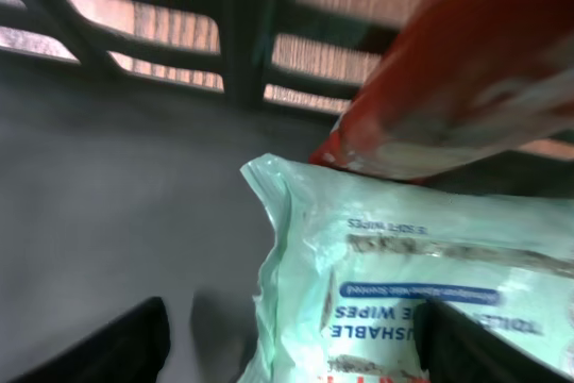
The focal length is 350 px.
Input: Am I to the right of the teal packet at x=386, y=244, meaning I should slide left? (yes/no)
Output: no
